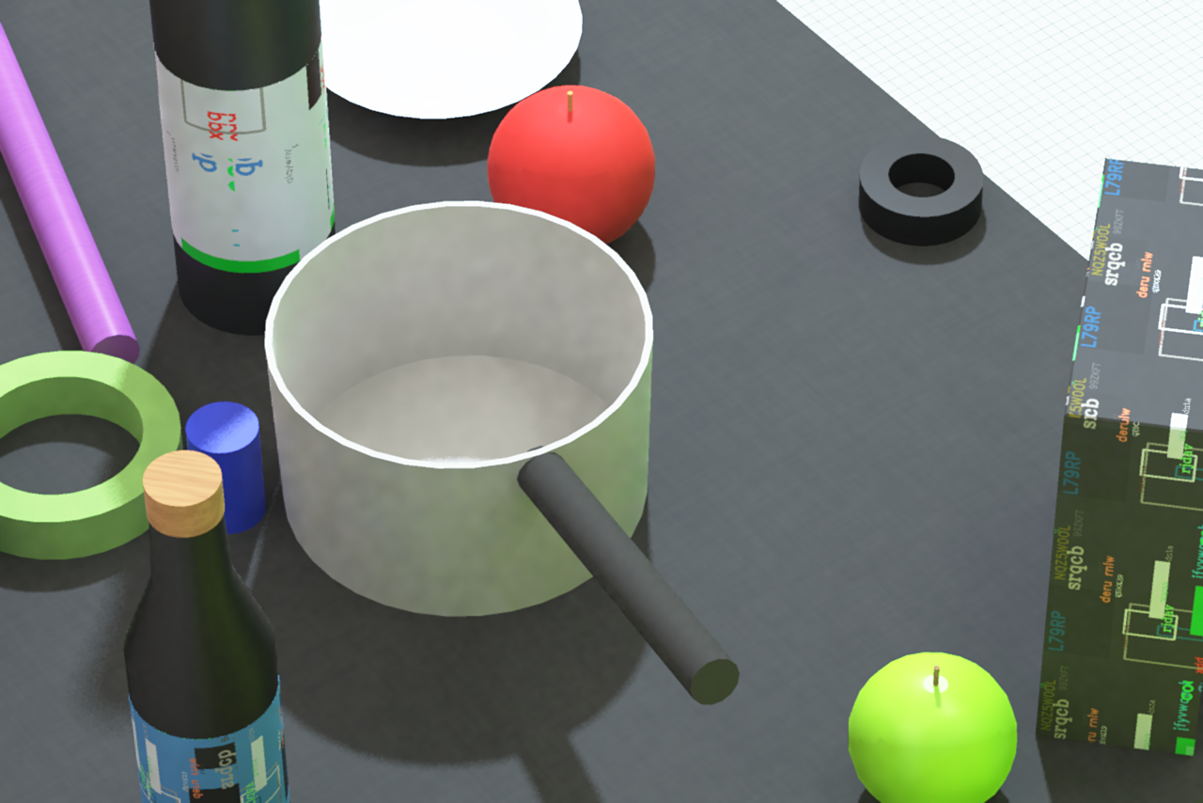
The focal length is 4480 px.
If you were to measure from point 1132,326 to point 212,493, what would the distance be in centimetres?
38.7

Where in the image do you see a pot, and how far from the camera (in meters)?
(475, 384), 2.066 meters

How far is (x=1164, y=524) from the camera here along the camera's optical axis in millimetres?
1812

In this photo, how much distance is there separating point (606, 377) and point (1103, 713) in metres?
0.295

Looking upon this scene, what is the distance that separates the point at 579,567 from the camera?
6.469 feet

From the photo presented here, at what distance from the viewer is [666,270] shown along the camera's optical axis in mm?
2126

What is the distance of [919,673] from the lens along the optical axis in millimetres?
1854

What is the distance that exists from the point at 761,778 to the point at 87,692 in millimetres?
295

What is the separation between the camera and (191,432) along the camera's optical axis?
1.978 metres

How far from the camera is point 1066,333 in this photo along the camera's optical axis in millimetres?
2093

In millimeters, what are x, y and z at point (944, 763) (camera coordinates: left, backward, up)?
(-141, -1838, -148)

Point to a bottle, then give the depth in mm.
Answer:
[201, 653], 1740 mm

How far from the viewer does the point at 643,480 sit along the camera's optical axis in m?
1.996

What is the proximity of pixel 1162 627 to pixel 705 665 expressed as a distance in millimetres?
206

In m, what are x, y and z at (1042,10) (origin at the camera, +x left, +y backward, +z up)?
(-0.357, -3.623, 0.316)

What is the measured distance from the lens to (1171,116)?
138.92 inches

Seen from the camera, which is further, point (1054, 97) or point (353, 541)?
point (1054, 97)

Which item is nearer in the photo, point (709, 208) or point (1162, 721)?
point (1162, 721)

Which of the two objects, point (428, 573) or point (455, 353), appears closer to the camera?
point (428, 573)
